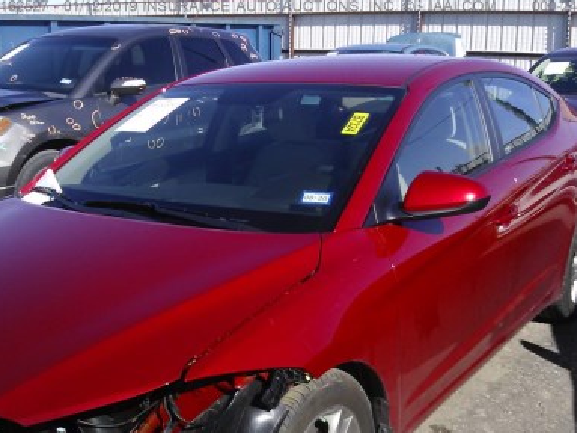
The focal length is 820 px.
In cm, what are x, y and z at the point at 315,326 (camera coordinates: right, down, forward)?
(8, 34, 254)

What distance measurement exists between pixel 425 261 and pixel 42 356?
4.94ft

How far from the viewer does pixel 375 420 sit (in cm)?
298

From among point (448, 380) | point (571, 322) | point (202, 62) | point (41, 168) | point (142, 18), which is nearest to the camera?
point (448, 380)

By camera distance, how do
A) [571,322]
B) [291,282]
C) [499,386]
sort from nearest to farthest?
[291,282], [499,386], [571,322]

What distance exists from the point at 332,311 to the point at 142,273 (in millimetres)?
627

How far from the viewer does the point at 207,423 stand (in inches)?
91.3

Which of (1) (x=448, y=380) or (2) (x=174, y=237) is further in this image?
(1) (x=448, y=380)

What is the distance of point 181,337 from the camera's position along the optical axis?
7.67 feet

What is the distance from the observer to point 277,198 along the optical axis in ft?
10.3

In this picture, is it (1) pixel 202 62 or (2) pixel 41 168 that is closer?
(2) pixel 41 168

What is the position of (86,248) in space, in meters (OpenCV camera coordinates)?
(-0.72, 0.11, 2.86)

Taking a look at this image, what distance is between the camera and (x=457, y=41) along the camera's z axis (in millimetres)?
18025

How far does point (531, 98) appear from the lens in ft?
15.6

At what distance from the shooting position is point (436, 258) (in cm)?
320

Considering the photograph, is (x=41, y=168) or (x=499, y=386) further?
(x=41, y=168)

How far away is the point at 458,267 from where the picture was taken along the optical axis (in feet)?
11.0

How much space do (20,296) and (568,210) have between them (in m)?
3.26

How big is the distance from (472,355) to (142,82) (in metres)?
4.24

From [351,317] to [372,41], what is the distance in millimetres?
19363

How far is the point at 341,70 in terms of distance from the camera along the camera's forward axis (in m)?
3.82

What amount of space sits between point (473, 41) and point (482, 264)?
17.4 meters

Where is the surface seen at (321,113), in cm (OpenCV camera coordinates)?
(14, -43, 352)
